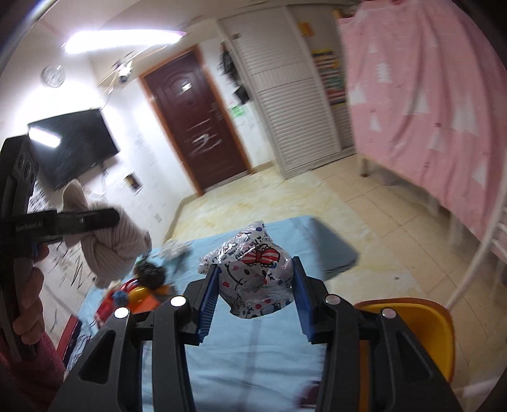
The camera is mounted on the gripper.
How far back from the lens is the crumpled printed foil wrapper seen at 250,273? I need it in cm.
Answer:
11.6 centimeters or so.
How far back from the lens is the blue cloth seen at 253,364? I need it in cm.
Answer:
15.9 centimeters or so.
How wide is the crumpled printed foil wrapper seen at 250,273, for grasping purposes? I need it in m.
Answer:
About 0.053 meters.
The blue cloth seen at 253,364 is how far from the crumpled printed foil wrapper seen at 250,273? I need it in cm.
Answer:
The distance is about 12.7 centimeters.
